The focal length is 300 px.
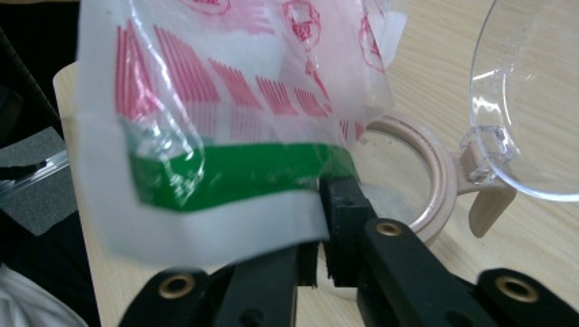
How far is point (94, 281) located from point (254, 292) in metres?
0.230

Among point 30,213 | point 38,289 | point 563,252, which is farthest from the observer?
point 30,213

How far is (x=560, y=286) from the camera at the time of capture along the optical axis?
17.2 centimetres

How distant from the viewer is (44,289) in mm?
307

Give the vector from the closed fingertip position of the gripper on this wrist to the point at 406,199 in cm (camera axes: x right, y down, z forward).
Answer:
(4.3, 1.0, 1.9)

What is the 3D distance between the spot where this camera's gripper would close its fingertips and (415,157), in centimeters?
5.8

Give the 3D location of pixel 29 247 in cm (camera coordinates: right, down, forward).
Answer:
(-30.3, 9.8, 34.4)

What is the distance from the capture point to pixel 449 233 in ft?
0.654

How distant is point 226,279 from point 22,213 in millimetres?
1461

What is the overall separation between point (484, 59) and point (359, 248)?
9.3 centimetres

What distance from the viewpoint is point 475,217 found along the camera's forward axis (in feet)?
0.542

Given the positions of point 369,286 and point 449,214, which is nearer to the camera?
point 369,286

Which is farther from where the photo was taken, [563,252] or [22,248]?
[22,248]

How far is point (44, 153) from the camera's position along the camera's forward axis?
124.2cm

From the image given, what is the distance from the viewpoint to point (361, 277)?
0.251 feet

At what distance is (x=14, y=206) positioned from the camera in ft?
3.741

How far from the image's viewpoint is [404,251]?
64mm

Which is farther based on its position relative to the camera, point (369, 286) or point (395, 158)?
point (395, 158)

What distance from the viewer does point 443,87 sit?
274mm

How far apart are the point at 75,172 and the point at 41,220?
42.45 inches

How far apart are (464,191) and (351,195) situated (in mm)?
72

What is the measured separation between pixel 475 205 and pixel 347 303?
3.77 inches

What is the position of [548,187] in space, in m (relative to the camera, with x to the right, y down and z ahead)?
(0.079, 0.007, 0.090)

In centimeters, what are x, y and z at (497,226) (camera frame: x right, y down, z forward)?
(13.9, 4.3, 19.7)

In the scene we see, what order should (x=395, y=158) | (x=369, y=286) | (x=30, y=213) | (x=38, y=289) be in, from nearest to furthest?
(x=369, y=286)
(x=395, y=158)
(x=38, y=289)
(x=30, y=213)

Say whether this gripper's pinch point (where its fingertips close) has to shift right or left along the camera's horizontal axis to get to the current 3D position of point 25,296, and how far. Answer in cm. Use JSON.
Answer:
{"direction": "left", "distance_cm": 27.2}

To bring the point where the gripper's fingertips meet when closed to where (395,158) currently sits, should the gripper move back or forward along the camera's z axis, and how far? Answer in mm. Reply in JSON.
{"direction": "forward", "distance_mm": 31}
